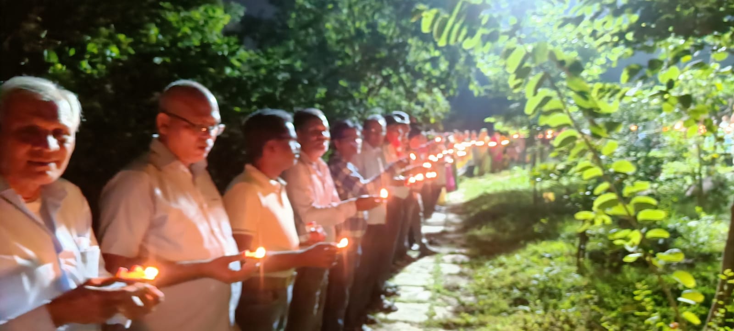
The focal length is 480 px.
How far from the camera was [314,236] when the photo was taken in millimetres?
2635

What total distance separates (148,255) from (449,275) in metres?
4.99

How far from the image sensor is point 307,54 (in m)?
7.07

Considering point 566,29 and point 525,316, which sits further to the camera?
point 525,316

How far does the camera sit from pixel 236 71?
422 cm

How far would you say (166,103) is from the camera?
7.27 feet

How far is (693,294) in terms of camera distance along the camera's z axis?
2.28 m

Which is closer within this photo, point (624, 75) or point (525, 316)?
point (624, 75)

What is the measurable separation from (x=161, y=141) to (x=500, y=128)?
934 centimetres

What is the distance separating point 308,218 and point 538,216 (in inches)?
283

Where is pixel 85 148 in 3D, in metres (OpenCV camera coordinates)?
(-1.75, -0.11, 2.99)

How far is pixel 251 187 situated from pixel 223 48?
1.98 m

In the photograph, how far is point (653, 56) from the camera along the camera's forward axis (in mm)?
3443

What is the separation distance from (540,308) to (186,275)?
4.18 m

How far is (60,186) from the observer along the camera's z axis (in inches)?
65.1

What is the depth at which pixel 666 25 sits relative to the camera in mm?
2541

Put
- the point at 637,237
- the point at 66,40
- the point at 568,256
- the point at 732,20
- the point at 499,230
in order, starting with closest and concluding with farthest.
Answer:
the point at 637,237 → the point at 732,20 → the point at 66,40 → the point at 568,256 → the point at 499,230

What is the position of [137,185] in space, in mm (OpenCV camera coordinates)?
(-956, 82, 2010)

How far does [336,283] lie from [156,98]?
81.8 inches

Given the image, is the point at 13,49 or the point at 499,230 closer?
the point at 13,49

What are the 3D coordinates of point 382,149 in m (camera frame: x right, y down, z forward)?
(0.20, -0.21, 6.39)

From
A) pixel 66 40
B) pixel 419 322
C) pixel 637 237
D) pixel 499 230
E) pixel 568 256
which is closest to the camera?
pixel 637 237

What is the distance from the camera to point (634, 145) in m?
8.26
